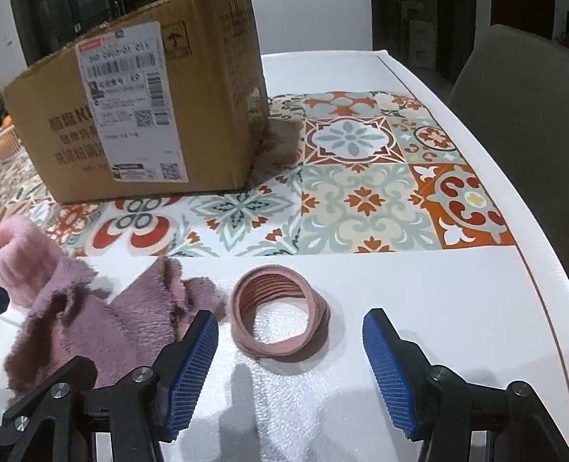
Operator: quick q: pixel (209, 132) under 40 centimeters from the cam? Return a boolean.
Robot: True
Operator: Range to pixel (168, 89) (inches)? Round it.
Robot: Around 7 inches.
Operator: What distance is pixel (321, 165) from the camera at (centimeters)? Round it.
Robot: It's 24 centimeters away.
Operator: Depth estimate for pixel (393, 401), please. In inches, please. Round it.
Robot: Its depth is about 3 inches.
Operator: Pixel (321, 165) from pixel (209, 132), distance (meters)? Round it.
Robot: approx 0.10 meters
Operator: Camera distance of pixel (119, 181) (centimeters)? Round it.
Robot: Around 23 centimeters.
